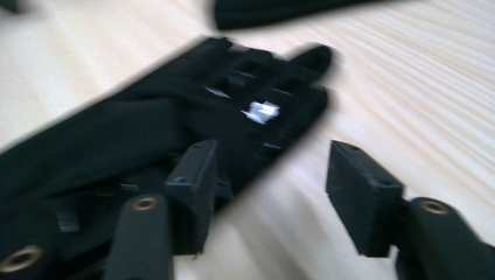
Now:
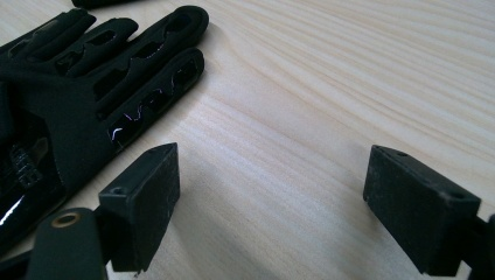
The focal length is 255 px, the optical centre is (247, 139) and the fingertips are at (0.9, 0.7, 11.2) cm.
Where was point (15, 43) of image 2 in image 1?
[176, 64]
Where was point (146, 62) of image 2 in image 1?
[283, 94]
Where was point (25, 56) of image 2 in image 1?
[185, 76]
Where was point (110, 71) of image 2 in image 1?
[253, 98]
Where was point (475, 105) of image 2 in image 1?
out of view
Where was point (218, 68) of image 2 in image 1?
[341, 106]
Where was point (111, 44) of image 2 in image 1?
[252, 74]
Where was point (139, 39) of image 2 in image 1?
[277, 71]
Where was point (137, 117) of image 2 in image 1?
[275, 145]
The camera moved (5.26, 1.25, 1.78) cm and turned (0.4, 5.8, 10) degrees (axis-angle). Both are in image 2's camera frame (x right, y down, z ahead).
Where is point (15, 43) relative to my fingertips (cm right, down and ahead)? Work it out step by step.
In image 1: (176, 64)
Lens distortion: small
With the camera's turn undone = (176, 64) rotated by (-0.4, -5.8, -10) degrees = (135, 79)
Disparity in x = 135 - 15 = 120 px
Pixels from centre = 135 - 247 = -112 px
Depth = (focal length * move right - pixels from centre * move ahead) / disparity = (255 * 5.26 - (-112) * 1.78) / 120 = (1341.3 - (-199.36)) / 120 = 1540.66 / 120 = 12.8 cm
Right of the camera = (x - centre x) * depth / focal length = (15 - 247) * 12.8 / 255 = -11.6 cm
Down from the camera = (y - centre y) * depth / focal length = (43 - 139) * 12.8 / 255 = -4.8 cm
From the fingertips = (right, down, depth) - fingertips = (-11.6, -4.8, 12.8) - (0.9, 0.7, 11.2) = (-12.5, -5.5, 1.6) cm
Between the fingers? no
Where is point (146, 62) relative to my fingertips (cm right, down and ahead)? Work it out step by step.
In image 1: (283, 94)
Lens distortion: small
With the camera's turn undone = (283, 94) rotated by (-0.4, -5.8, -10) degrees = (249, 93)
Disparity in x = 249 - 146 = 103 px
Pixels from centre = 249 - 247 = 2 px
Depth = (focal length * move right - pixels from centre * move ahead) / disparity = (255 * 5.26 - 2 * 1.78) / 103 = (1341.3 - 3.56) / 103 = 1337.74 / 103 = 13.0 cm
Right of the camera = (x - centre x) * depth / focal length = (146 - 247) * 13.0 / 255 = -5.1 cm
Down from the camera = (y - centre y) * depth / focal length = (62 - 139) * 13.0 / 255 = -3.9 cm
From the fingertips = (right, down, depth) - fingertips = (-5.1, -3.9, 13.0) - (0.9, 0.7, 11.2) = (-6.0, -4.6, 1.8) cm
Between the fingers? no
